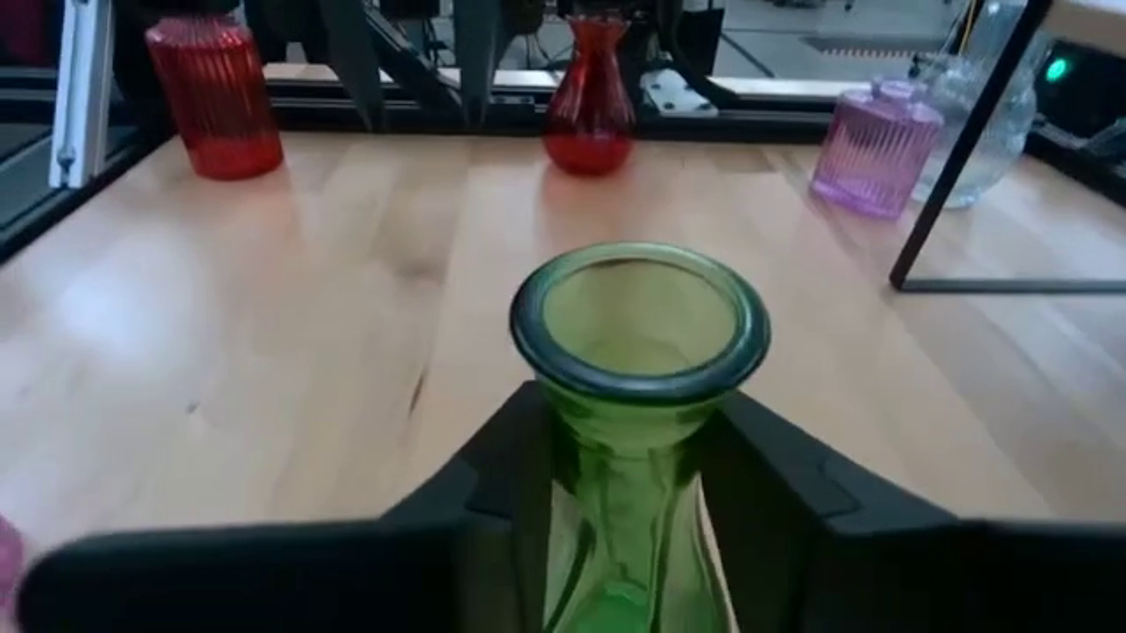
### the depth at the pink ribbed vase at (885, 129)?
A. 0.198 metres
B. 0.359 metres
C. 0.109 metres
B

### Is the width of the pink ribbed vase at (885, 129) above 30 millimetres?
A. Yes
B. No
A

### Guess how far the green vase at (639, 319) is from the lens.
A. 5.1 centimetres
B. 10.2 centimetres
B

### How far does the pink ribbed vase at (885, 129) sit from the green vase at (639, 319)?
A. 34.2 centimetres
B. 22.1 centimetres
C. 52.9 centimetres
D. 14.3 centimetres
A

